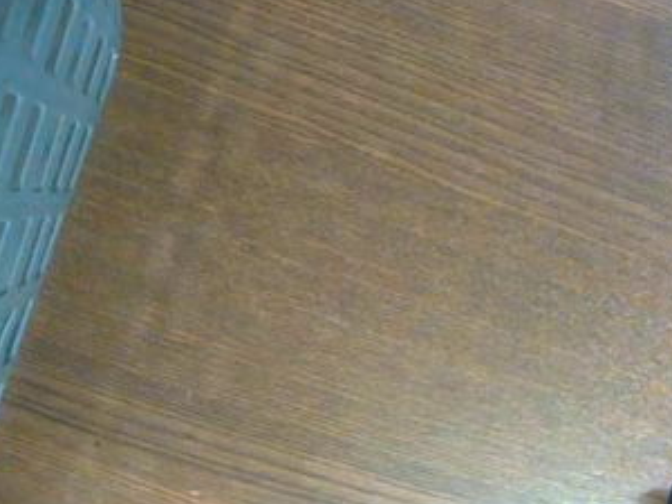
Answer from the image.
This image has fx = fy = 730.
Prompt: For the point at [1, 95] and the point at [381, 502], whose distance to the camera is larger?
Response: the point at [381, 502]

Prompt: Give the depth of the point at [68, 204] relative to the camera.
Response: 33.2cm

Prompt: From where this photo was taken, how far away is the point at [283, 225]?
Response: 33.7cm

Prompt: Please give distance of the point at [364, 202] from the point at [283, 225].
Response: 3.9cm

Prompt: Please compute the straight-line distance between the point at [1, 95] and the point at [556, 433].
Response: 27.6cm

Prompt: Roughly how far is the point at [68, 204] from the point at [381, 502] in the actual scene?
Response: 20.2cm

